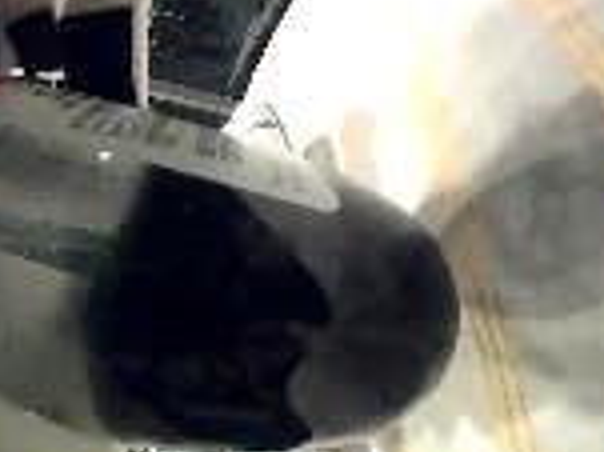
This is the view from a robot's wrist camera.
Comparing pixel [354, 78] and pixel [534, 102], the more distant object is pixel [354, 78].
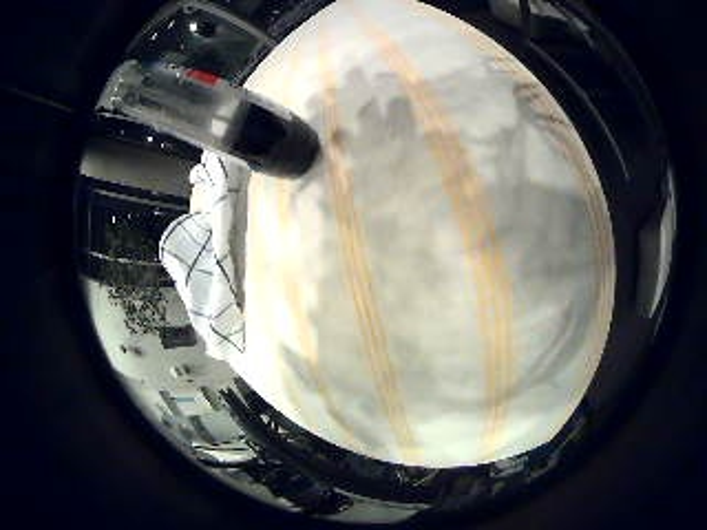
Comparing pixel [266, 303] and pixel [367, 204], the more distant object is pixel [266, 303].
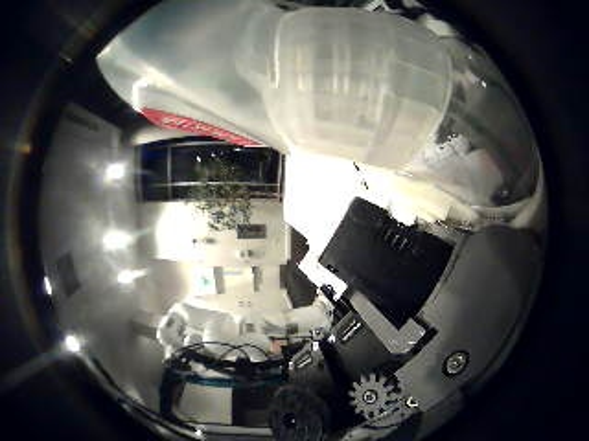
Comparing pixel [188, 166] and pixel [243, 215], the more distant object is pixel [188, 166].
